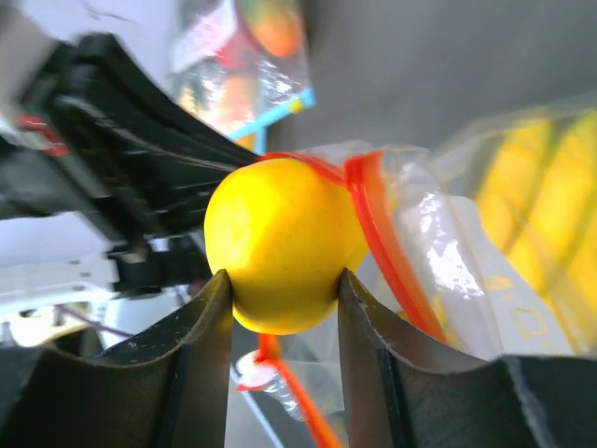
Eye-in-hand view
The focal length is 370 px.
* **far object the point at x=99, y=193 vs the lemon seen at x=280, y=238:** the point at x=99, y=193
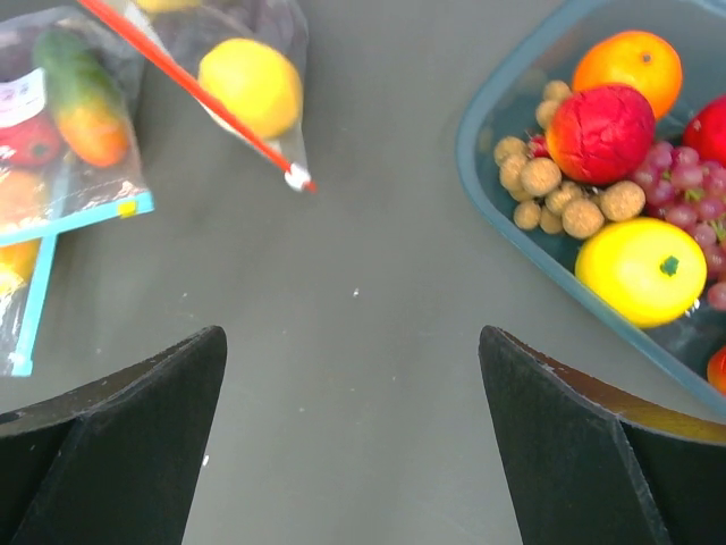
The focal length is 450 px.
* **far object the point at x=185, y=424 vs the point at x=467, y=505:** the point at x=467, y=505
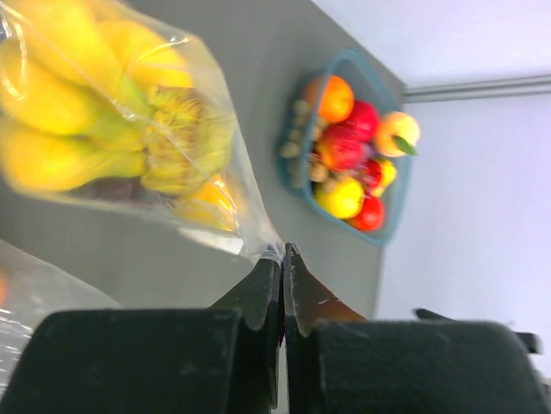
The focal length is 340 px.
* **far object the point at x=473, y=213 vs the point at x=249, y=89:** the point at x=473, y=213
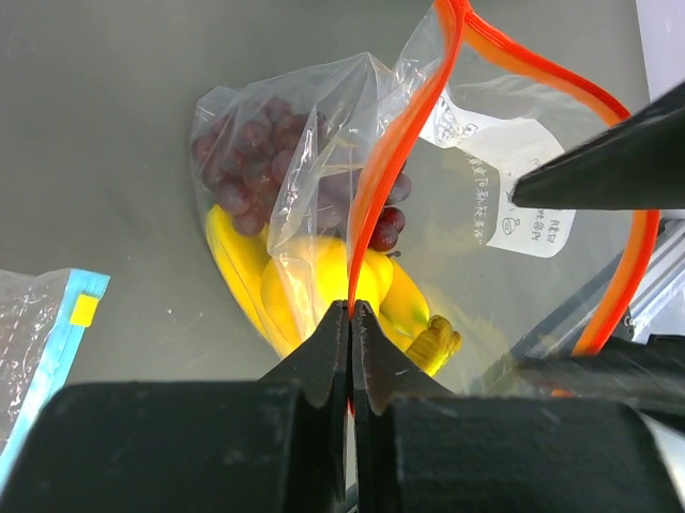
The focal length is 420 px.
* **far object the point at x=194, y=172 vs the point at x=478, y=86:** the point at x=478, y=86
